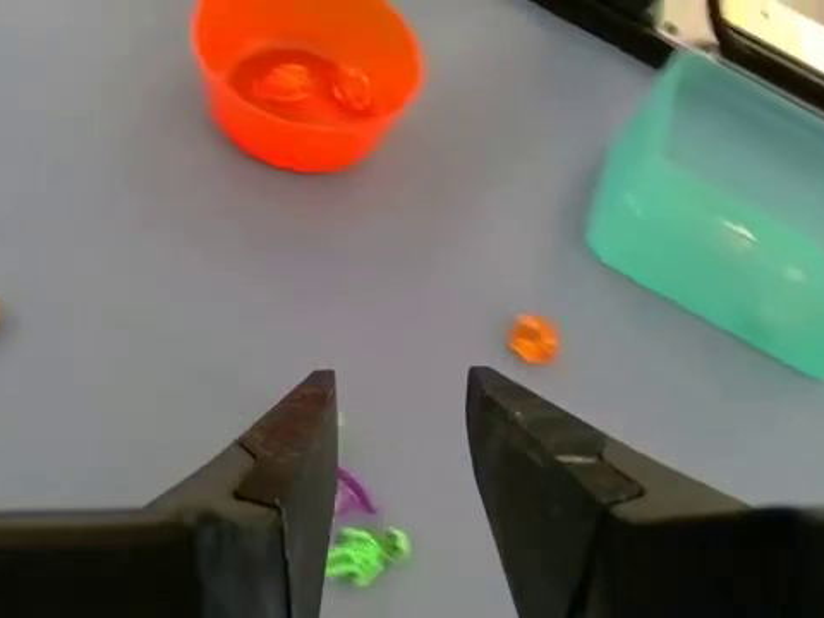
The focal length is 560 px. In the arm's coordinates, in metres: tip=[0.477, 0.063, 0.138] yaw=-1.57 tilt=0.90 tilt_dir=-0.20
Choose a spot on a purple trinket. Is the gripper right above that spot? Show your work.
Purple trinket: pixel (352, 491)
Where the gripper would land: (293, 515)
Gap right in the picture: about 0.023 m
Gap up in the picture: about 0.010 m
Picture right, in the arm's axes = (cos(yaw), sin(yaw)) = (cos(-1.57), sin(-1.57)) = (0.001, -1.000)
Picture up, in the arm's axes = (-sin(yaw), cos(yaw)) = (1.000, 0.001)
Move = gap right * picture right + gap up * picture up = 0.023 * (0.001, -1.000) + 0.010 * (1.000, 0.001) = (0.010, -0.023) m
New position = tip + move = (0.477, 0.063) + (0.010, -0.023) = (0.487, 0.040) m
Distance to move = sqrt(0.010^2 + (-0.023)^2) = 0.025 m
Lined up (within 0.02 m)? 0.025 >= 0.02, so no
